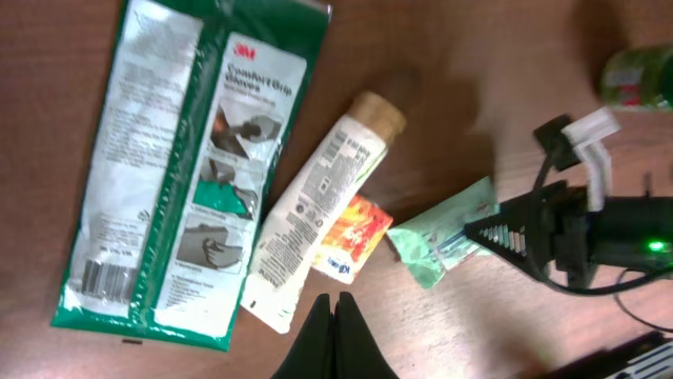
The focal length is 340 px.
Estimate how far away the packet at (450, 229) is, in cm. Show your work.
True size ≈ 6.3 cm
Edges: (437, 205), (466, 258)
Apparent size = √((466 - 437)² + (258 - 205)²) = 60 px
Depth = focal length × true size / apparent size = 340 × 6.3 / 60 = 35.7 cm
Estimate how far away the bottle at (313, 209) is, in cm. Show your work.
True size ≈ 21.8 cm
Edges: (254, 314), (379, 96)
Apparent size = √((379 - 254)² + (314 - 96)²) = 251 px
Depth = focal length × true size / apparent size = 340 × 21.8 / 251 = 29.5 cm
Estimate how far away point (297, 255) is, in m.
0.284
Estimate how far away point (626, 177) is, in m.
0.433
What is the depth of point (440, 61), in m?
0.324
